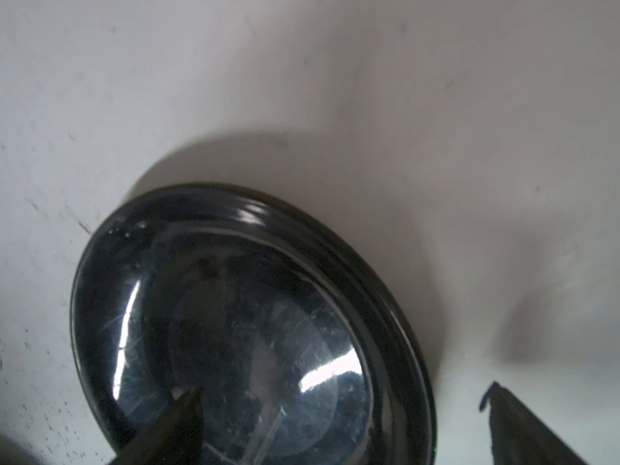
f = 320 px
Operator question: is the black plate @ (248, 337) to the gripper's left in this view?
Yes

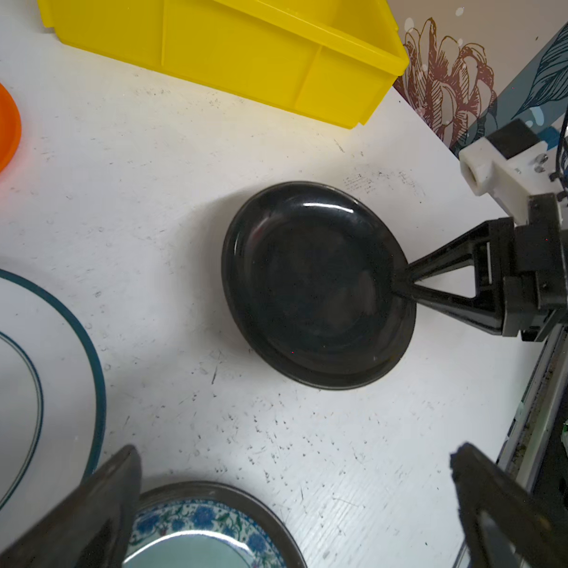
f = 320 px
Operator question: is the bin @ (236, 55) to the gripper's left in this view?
Yes

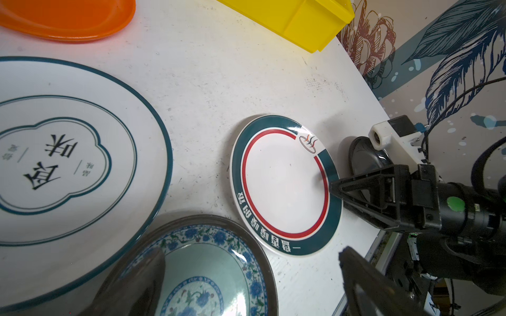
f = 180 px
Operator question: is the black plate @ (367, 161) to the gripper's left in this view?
No

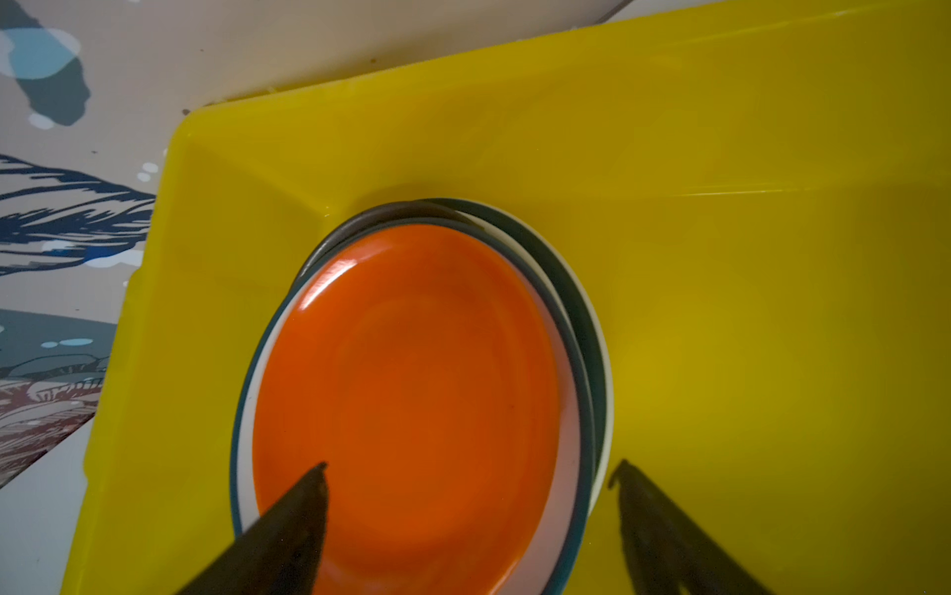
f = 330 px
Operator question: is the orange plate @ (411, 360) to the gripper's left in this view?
Yes

